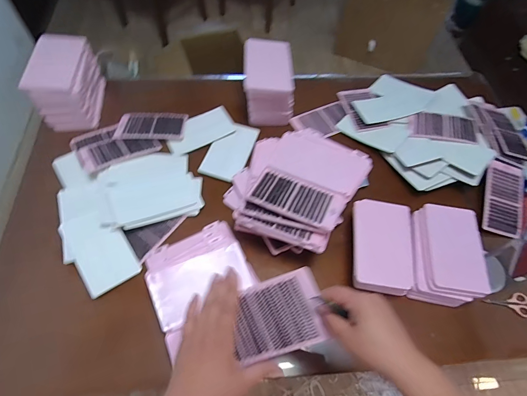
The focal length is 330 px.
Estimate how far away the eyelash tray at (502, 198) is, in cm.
77.3
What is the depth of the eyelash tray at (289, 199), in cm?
65.3
